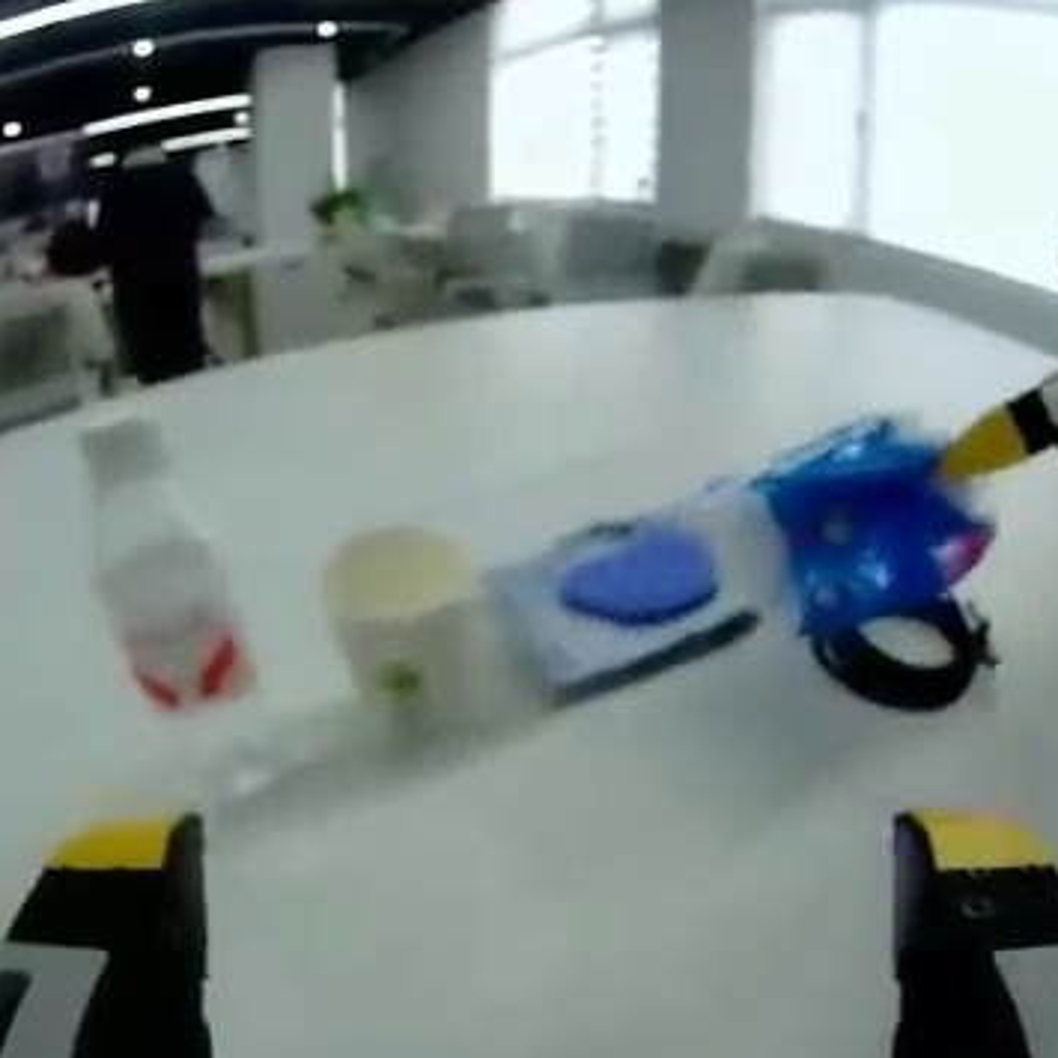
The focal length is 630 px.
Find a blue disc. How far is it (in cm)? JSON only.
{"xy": [624, 591], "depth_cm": 36.8}
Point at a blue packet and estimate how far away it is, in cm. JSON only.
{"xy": [856, 526], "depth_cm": 25.5}
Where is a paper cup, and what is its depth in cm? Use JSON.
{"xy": [406, 624], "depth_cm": 24.4}
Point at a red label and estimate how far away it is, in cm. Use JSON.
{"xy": [219, 669], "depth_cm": 21.4}
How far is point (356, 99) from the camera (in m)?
5.327
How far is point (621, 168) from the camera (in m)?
3.064
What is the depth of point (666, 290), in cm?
250.4
